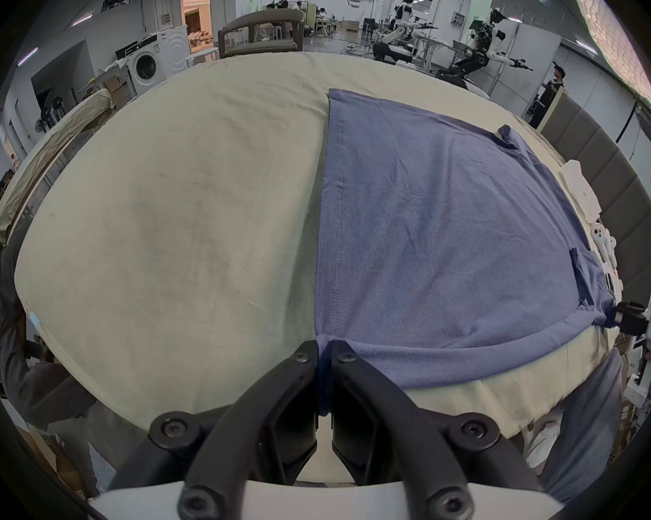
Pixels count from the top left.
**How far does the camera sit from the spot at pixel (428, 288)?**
17.3cm.

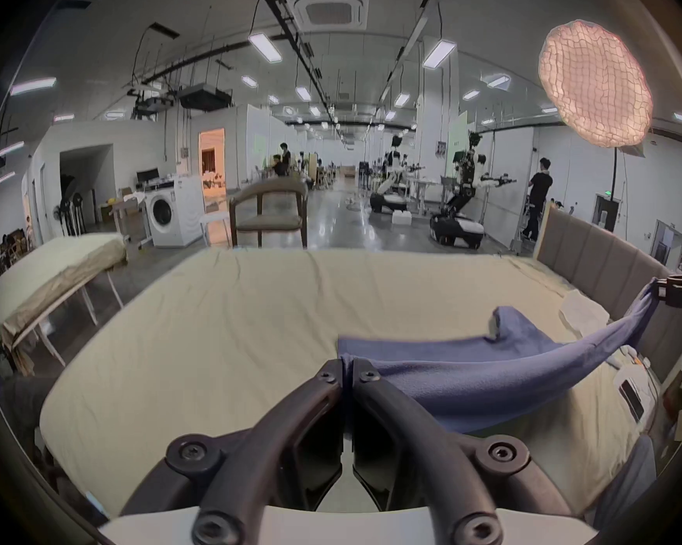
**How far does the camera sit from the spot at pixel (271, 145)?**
639.9cm.

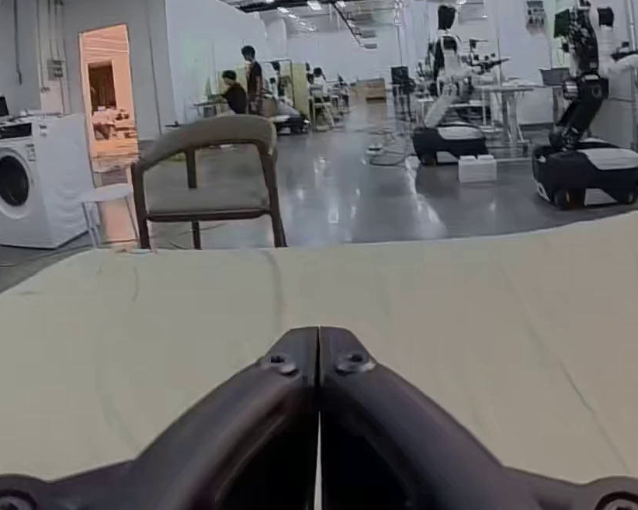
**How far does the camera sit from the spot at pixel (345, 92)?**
707.4cm.

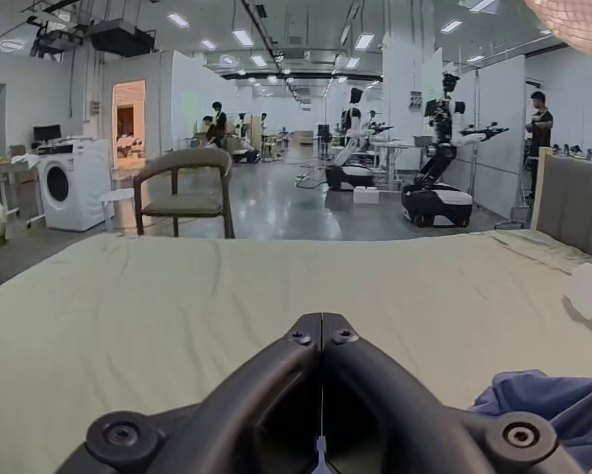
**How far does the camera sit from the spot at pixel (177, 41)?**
640.2cm.

